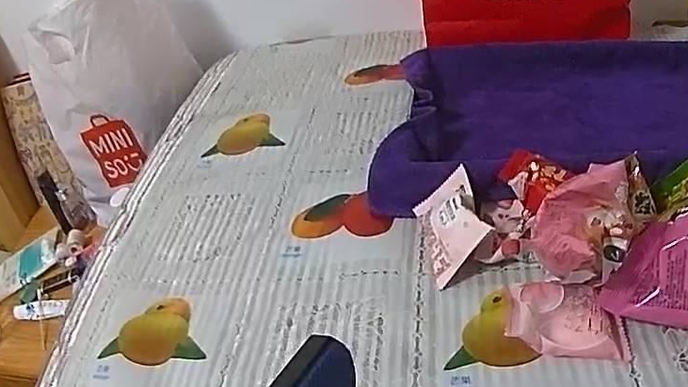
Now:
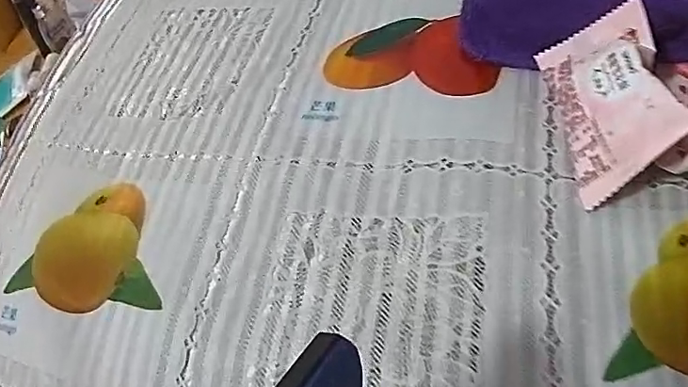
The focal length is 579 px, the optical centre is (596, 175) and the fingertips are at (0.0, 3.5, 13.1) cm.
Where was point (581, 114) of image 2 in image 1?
[434, 238]
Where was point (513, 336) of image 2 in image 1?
[397, 353]
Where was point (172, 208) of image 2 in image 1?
[208, 309]
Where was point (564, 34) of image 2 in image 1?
[426, 193]
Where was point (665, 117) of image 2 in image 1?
[475, 231]
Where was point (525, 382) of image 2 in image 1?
[402, 373]
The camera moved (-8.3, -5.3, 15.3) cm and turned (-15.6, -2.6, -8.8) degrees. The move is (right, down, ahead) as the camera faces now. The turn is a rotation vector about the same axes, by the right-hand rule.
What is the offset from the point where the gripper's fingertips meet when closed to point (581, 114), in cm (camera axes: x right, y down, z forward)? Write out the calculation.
Same point in image 1: (434, 238)
Lens distortion: too large to triangulate
Depth ≈ 22.3 cm
Right of the camera = (x − centre x) × depth ÷ focal length = (581 − 596) × 22.3 ÷ 579 = -0.6 cm
Down from the camera = (y − centre y) × depth ÷ focal length = (114 − 175) × 22.3 ÷ 579 = -2.3 cm
From the fingertips = (right, down, depth) − fingertips = (-0.6, -2.3, 22.3) − (0.0, 3.5, 13.1) = (-0.6, -5.8, 9.2) cm
If I closed now, would that point be between the fingertips? no
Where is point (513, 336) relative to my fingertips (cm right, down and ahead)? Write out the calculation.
Same point in image 1: (397, 353)
Lens distortion: too large to triangulate
Depth ≈ 17.8 cm
Right of the camera ≈ -2.7 cm
Down from the camera ≈ 5.1 cm
From the fingertips = (right, down, depth) − fingertips = (-2.7, 5.1, 17.8) − (0.0, 3.5, 13.1) = (-2.7, 1.6, 4.7) cm
If I closed now, would that point be between the fingertips? no
